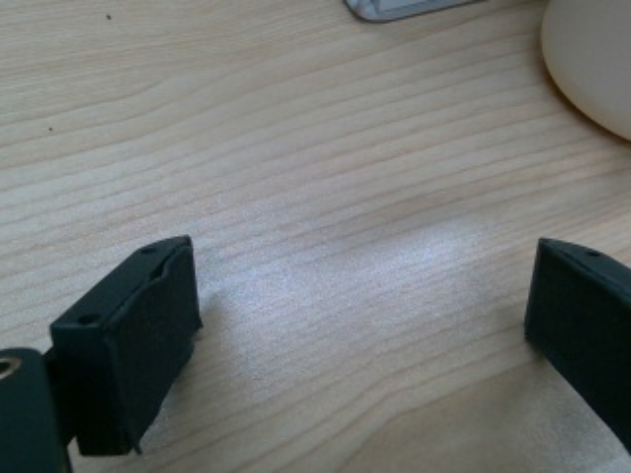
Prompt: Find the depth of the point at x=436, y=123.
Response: Roughly 133 mm.

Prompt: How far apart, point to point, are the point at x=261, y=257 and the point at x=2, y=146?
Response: ~88 mm

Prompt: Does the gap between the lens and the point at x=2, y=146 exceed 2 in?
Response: yes

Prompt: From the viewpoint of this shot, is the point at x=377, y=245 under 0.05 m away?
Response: no

